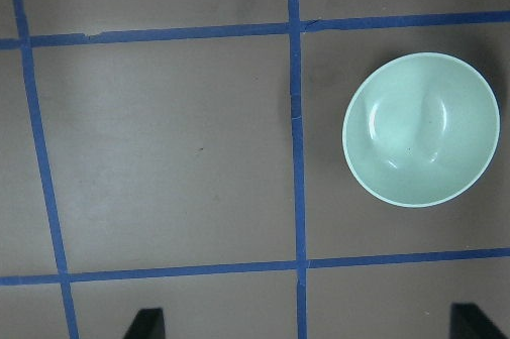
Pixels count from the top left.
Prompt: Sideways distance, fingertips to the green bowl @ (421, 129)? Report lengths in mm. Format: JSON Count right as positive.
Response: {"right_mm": 133}

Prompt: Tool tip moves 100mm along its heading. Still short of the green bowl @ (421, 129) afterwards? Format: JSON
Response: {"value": true}

